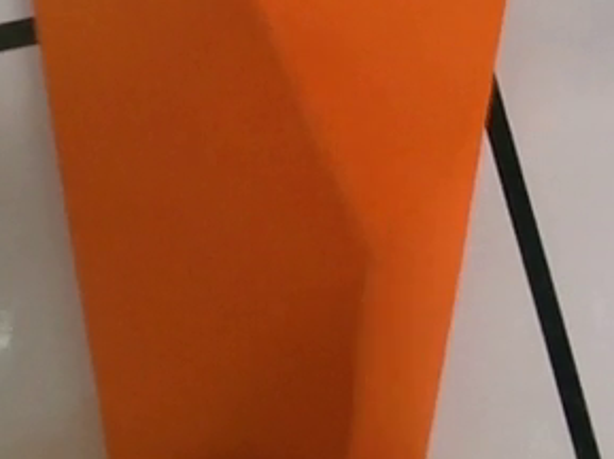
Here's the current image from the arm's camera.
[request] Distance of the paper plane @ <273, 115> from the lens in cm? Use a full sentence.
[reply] The camera's distance to the paper plane @ <273, 115> comes out to 11.2 centimetres.
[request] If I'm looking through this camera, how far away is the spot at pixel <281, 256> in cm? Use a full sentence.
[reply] Measured from the camera, the spot at pixel <281, 256> is 10.9 centimetres away.
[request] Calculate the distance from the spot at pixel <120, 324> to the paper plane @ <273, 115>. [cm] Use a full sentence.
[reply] The Euclidean distance from the spot at pixel <120, 324> to the paper plane @ <273, 115> measures 3.4 centimetres.
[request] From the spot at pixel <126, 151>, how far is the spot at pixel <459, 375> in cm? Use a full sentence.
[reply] The estimated distance from the spot at pixel <459, 375> to the spot at pixel <126, 151> is 5.8 centimetres.
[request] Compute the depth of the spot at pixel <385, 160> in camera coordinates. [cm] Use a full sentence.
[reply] Seen from the camera, the spot at pixel <385, 160> lies at a depth of 12.0 centimetres.
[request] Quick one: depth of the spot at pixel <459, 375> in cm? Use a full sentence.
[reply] Looking through the camera, the spot at pixel <459, 375> is about 12.6 centimetres away.
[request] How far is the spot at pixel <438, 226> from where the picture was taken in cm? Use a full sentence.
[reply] Seen from the camera, the spot at pixel <438, 226> lies at a depth of 12.4 centimetres.
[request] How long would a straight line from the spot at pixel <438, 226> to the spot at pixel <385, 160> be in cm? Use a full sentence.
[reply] Taking depth into account, the spot at pixel <438, 226> and the spot at pixel <385, 160> are 1.3 centimetres apart.
